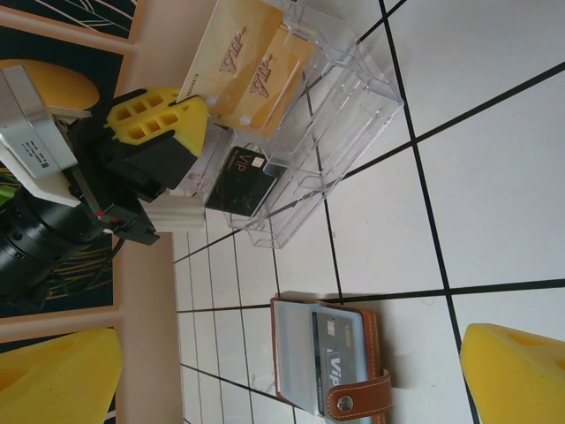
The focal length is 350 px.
### Would a robot that believes the dark card at pixel 247,182 is further right than the grey card at pixel 341,350 in this view be mistaken?
Yes.

### Imagine looking back at the camera from the far side of the scene. Would the dark card at pixel 247,182 be on your left or right compared to the grey card at pixel 341,350?
Right.

### Scanning this photo from top to bottom, which do you reach first, the grey card at pixel 341,350 or the dark card at pixel 247,182?
The dark card.

### Reading the picture downward from its upper edge, which comes last, the dark card at pixel 247,182 or the grey card at pixel 341,350?
The grey card.

